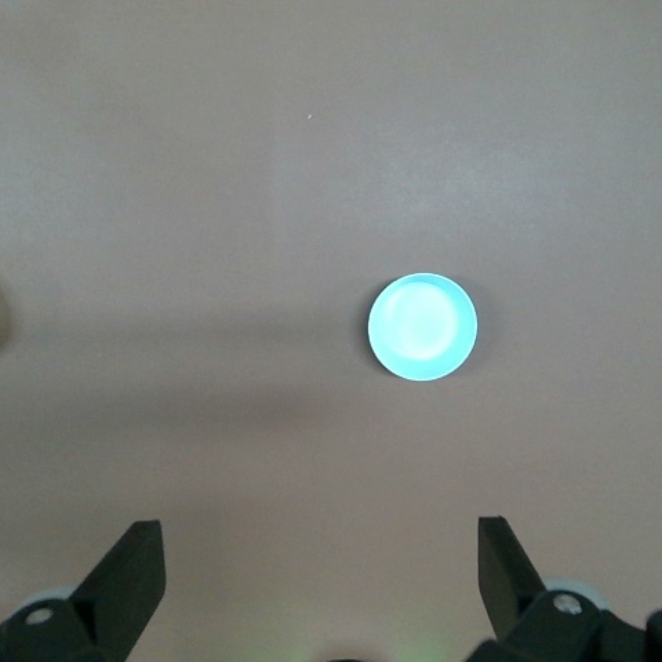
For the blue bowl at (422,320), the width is 12.0 centimetres.
